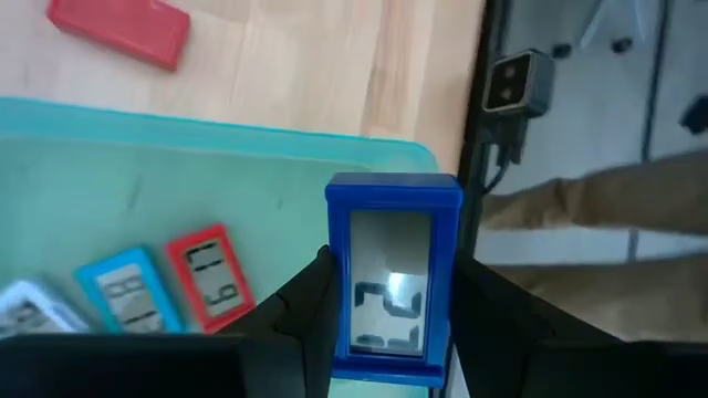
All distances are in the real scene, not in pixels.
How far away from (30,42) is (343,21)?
19.3 centimetres

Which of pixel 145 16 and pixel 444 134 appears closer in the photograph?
pixel 145 16

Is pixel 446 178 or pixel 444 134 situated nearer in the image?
pixel 446 178

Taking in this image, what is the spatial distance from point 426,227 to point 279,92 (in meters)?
0.196

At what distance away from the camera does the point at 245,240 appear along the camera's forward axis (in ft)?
0.809

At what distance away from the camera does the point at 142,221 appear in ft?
0.729

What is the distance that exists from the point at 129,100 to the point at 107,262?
99mm

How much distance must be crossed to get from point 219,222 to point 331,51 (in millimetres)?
149

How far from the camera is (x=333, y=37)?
10.56 inches

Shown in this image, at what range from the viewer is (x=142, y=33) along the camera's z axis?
0.206 metres

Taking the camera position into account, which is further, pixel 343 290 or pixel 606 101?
pixel 606 101

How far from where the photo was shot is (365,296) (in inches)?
3.91

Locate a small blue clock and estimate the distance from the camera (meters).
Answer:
[394, 281], 0.097 meters

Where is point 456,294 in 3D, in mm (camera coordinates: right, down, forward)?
(25, 23, 90)

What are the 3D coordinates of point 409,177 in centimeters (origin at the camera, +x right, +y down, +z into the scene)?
(1.4, -0.7, 9.7)

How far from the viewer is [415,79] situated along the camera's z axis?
29.7cm

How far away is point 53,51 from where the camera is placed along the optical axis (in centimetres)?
20.3

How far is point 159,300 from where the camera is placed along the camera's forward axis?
0.688 feet
